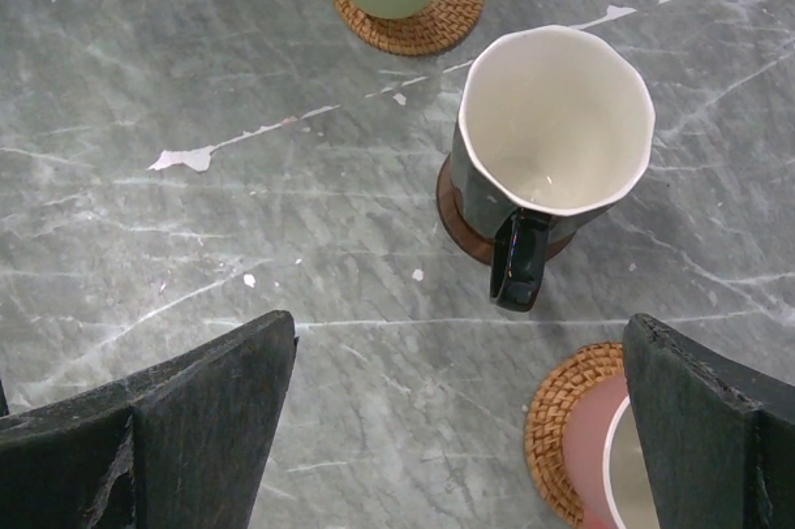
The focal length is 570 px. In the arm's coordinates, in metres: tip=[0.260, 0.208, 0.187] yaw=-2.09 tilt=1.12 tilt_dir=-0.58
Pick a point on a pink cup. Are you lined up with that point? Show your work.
Pink cup: at (601, 448)
Going straight down, the gripper lands at: (433, 365)
Gap right in the image ≈ 0.062 m
Gap up in the image ≈ -0.037 m
Image right, in the arm's axes = (cos(yaw), sin(yaw)) = (cos(-2.09), sin(-2.09)) = (-0.496, -0.868)
Image up, in the arm's axes = (-sin(yaw), cos(yaw)) = (0.868, -0.496)
Move = gap right · image right + gap up · image up = 0.062 · (-0.496, -0.868) + (-0.037) · (0.868, -0.496) = (-0.063, -0.035) m
New position = tip + move = (0.260, 0.208) + (-0.063, -0.035) = (0.197, 0.173) m
Distance to move = √((-0.063)² + (-0.035)²) = 0.072 m
Lined up (within 0.02 m)? 0.072 ≥ 0.02, so no
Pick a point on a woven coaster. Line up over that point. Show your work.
Woven coaster: at (593, 364)
Going straight down, the gripper lands at: (433, 365)
Gap right in the image ≈ 0.093 m
Gap up in the image ≈ 0.001 m
Image right, in the arm's axes = (cos(yaw), sin(yaw)) = (cos(-2.09), sin(-2.09)) = (-0.496, -0.868)
Image up, in the arm's axes = (-sin(yaw), cos(yaw)) = (0.868, -0.496)
Move = gap right · image right + gap up · image up = 0.093 · (-0.496, -0.868) + 0.001 · (0.868, -0.496) = (-0.045, -0.081) m
New position = tip + move = (0.260, 0.208) + (-0.045, -0.081) = (0.215, 0.127) m
Distance to move = √((-0.045)² + (-0.081)²) = 0.093 m
Lined up before the move (within 0.02 m)? 0.093 ≥ 0.02, so no
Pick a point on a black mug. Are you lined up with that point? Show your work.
Black mug: at (555, 112)
Going straight down, the gripper lands at: (433, 365)
Gap right in the image ≈ 0.057 m
Gap up in the image ≈ 0.122 m
Image right, in the arm's axes = (cos(yaw), sin(yaw)) = (cos(-2.09), sin(-2.09)) = (-0.496, -0.868)
Image up, in the arm's axes = (-sin(yaw), cos(yaw)) = (0.868, -0.496)
Move = gap right · image right + gap up · image up = 0.057 · (-0.496, -0.868) + 0.122 · (0.868, -0.496) = (0.078, -0.110) m
New position = tip + move = (0.260, 0.208) + (0.078, -0.110) = (0.338, 0.098) m
Distance to move = √(0.078² + (-0.110)²) = 0.135 m
Lined up (within 0.02 m)? 0.135 ≥ 0.02, so no
